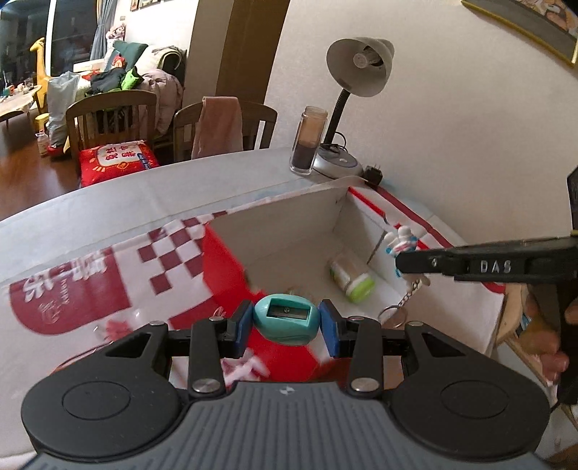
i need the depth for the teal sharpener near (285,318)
5.4 in.
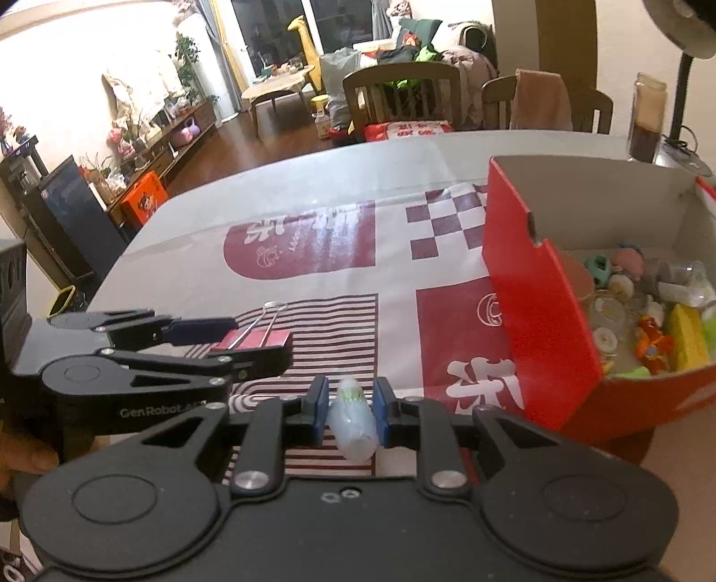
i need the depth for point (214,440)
2.8 in.
